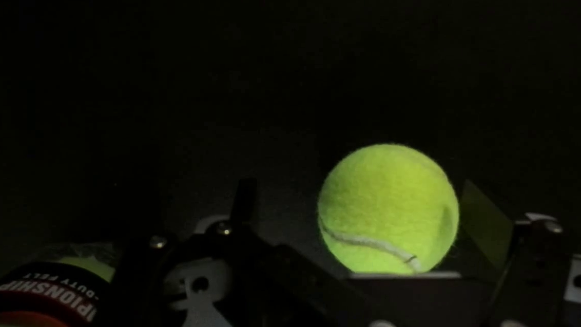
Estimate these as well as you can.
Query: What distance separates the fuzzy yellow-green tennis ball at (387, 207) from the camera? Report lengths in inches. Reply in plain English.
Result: 6.4 inches, roughly.
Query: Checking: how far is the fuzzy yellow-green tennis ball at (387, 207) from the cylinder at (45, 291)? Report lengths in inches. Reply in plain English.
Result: The distance is about 6.4 inches.
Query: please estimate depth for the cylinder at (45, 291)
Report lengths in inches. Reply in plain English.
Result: The cylinder at (45, 291) sits about 7.1 inches away.
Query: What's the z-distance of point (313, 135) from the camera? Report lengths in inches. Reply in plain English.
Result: Maybe 8.7 inches.
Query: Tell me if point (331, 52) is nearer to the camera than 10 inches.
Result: yes
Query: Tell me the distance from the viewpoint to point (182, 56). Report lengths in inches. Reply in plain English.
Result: It's about 8.3 inches away.
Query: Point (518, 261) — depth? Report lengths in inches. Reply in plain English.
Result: Depth: 4.0 inches.
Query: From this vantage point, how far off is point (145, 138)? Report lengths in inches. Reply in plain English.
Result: That's 8.6 inches.
